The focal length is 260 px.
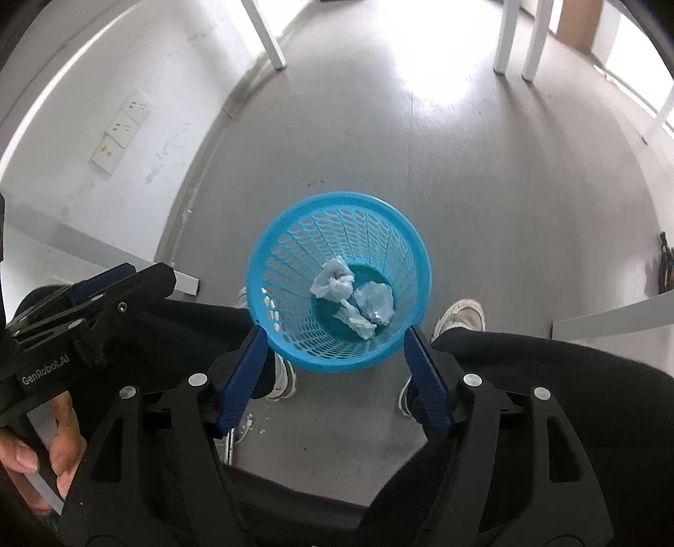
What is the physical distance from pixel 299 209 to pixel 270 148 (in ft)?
1.678

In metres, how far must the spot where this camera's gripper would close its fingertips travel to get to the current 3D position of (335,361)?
0.224

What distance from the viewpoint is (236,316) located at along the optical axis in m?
0.439

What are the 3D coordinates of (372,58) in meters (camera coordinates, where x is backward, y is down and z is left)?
(-0.855, -0.917, -0.165)

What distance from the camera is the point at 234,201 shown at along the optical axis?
29.57 inches

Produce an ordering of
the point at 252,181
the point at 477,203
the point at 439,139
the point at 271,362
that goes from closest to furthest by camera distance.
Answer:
1. the point at 271,362
2. the point at 477,203
3. the point at 439,139
4. the point at 252,181

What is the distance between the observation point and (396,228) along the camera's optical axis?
37.8cm

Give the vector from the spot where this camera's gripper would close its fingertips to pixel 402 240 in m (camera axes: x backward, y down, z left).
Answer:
(-0.256, -0.077, -0.103)

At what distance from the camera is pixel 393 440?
1.577 ft

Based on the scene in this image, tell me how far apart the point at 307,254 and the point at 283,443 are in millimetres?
465

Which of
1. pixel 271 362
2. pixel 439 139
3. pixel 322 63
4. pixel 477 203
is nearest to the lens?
pixel 271 362

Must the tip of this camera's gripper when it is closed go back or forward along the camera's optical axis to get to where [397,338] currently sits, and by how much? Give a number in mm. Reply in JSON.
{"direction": "forward", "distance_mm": 194}

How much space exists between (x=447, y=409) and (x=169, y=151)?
917 millimetres

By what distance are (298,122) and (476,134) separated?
0.600 metres

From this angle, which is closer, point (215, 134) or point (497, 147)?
point (497, 147)

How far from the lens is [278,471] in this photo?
49.8 cm

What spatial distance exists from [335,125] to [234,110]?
485mm

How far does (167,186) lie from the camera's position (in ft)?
2.240

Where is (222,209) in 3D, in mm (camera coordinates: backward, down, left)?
(-753, -183, 356)

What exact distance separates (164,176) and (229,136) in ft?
1.056

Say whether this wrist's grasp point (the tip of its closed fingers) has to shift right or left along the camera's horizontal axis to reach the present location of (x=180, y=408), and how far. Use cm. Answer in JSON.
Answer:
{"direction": "left", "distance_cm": 4.9}

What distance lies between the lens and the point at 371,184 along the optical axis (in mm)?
672

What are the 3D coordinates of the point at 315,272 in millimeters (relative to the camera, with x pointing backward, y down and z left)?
(-577, 12, 43)

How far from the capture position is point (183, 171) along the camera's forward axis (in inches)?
28.94

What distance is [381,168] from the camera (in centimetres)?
68.0

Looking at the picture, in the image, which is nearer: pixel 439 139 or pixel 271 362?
pixel 271 362
